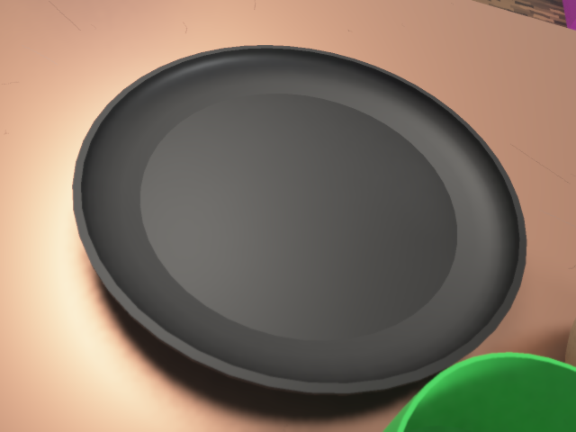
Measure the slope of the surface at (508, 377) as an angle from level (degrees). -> 89
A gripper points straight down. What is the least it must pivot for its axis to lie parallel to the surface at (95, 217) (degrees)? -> 52
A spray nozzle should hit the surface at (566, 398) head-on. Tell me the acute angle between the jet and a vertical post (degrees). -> 89
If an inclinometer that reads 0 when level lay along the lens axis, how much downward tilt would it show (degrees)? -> 50
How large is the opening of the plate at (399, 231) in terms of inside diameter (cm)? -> 25
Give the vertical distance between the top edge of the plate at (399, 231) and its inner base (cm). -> 2
